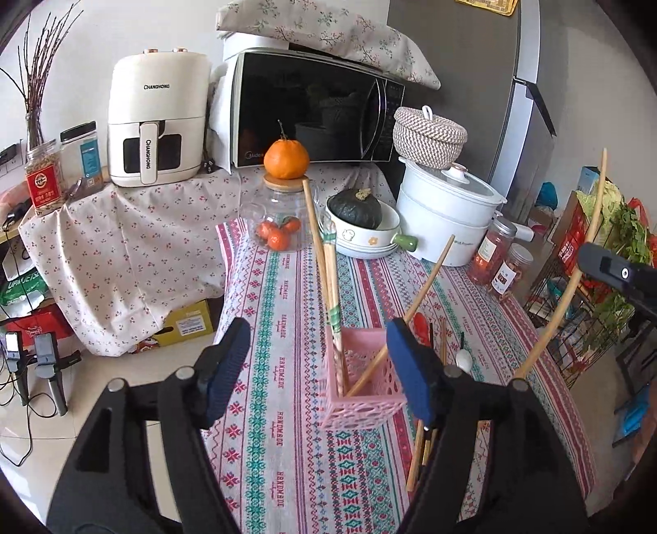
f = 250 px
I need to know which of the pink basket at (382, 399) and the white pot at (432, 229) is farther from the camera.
The white pot
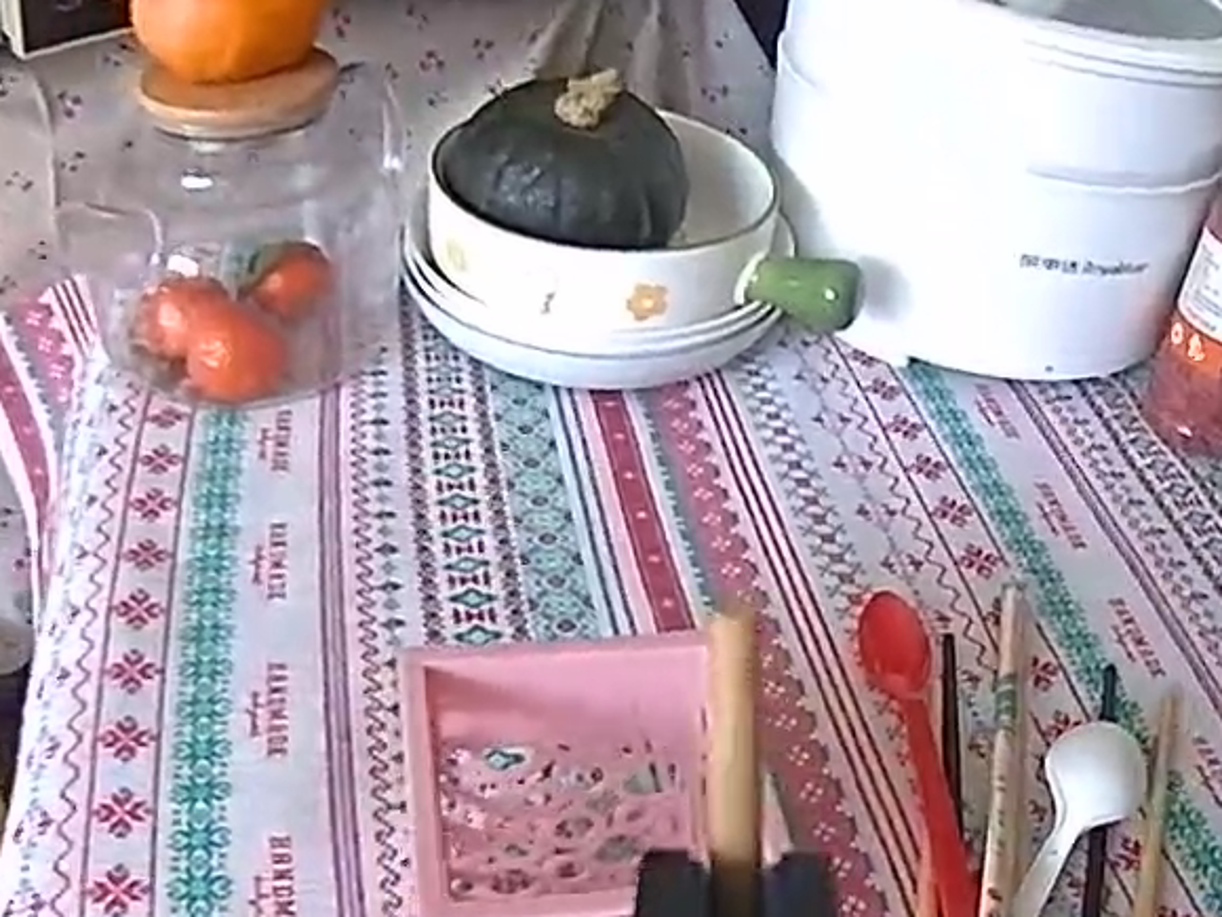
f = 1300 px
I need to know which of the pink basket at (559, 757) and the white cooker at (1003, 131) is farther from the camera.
The white cooker
